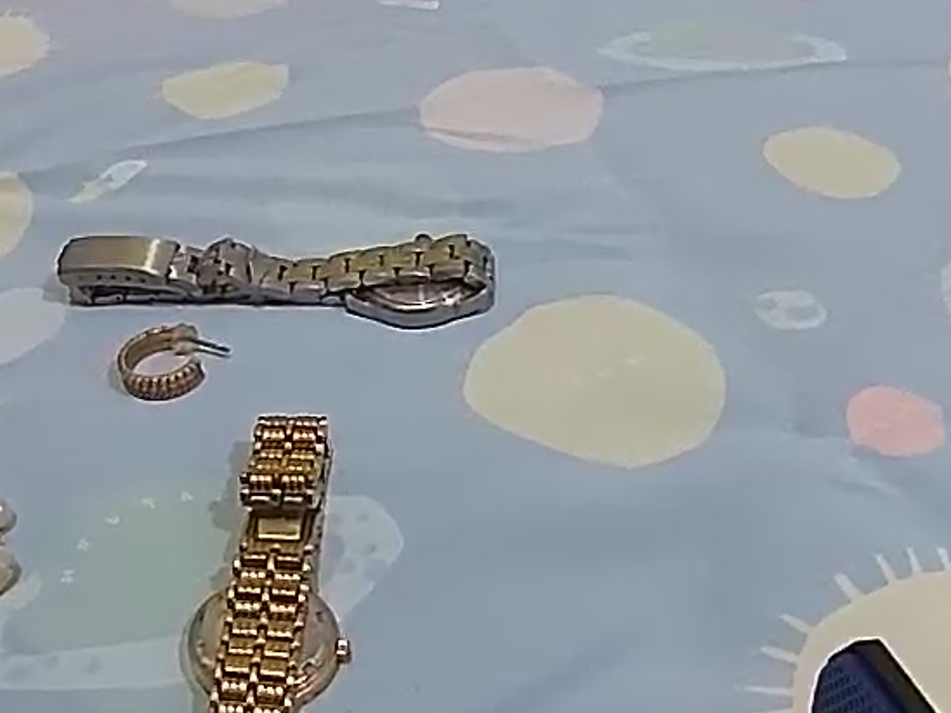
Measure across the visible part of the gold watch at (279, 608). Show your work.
Physical span: about 2.1 cm
Edge pixels: (198, 608), (327, 608)
Span in the image = 327 - 198 = 129 px
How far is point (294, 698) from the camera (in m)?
0.152
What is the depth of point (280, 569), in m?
0.164
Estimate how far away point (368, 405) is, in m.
0.196
